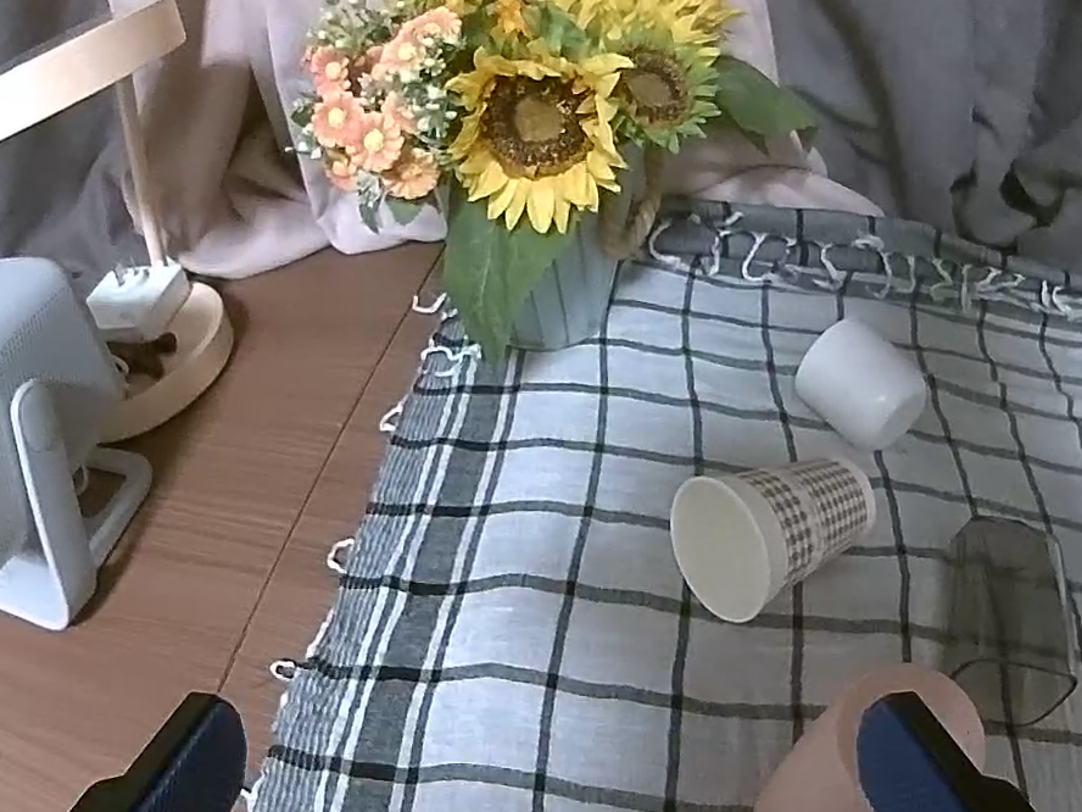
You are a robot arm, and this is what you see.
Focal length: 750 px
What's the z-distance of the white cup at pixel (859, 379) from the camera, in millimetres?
About 419 mm.
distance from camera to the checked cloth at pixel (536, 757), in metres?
Approximately 0.328 m.
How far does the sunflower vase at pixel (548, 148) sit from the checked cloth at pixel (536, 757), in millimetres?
Approximately 292 mm.
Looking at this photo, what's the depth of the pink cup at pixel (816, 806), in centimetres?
24.4 cm or so.
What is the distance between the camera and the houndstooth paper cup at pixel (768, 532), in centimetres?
The houndstooth paper cup at pixel (768, 532) sits about 32.7 cm away.
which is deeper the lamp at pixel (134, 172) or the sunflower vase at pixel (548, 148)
It's the lamp.
